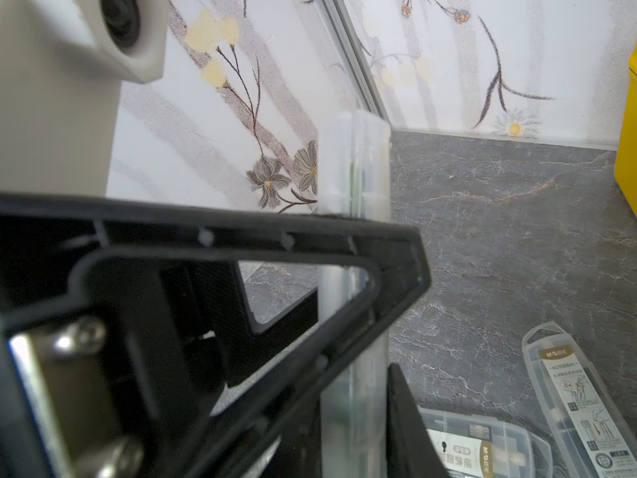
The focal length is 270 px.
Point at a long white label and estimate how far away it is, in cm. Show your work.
Pixel: (607, 449)
Endpoints: (573, 424), (604, 406)
Apparent span = √((604 − 573)² + (424 − 406)²) = 36 px
Actual span ≈ 2.5 cm
Depth = focal length × actual span ÷ apparent span = 270 × 2.5 ÷ 36 = 18.8 cm
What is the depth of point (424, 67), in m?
0.501
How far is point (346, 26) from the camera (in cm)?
54.7
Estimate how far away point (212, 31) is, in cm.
44.4
